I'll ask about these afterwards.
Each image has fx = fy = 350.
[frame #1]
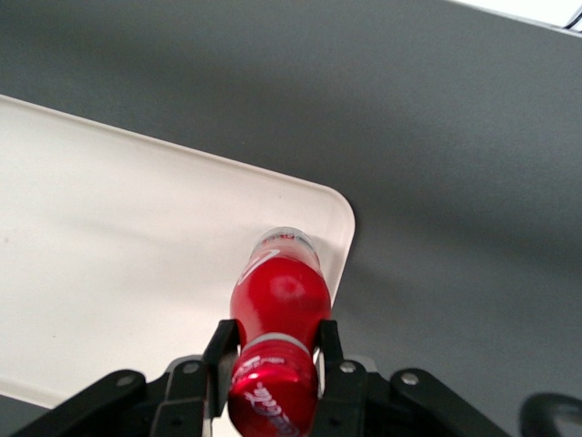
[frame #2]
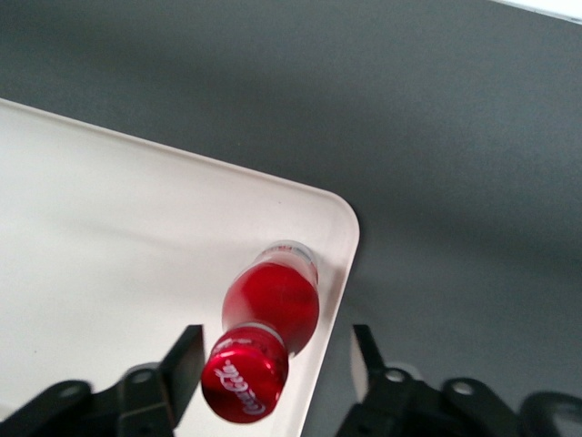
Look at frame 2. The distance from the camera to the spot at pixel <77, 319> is 30 centimeters.
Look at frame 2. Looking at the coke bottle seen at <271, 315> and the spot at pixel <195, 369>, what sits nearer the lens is the spot at pixel <195, 369>.
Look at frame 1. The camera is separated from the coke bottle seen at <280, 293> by 15 centimeters.
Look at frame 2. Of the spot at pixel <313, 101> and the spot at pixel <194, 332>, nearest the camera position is the spot at pixel <194, 332>.
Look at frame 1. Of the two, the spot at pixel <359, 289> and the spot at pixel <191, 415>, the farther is the spot at pixel <359, 289>.
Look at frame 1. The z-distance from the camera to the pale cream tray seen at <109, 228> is 32 centimeters.
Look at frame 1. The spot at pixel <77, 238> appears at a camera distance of 32 centimeters.
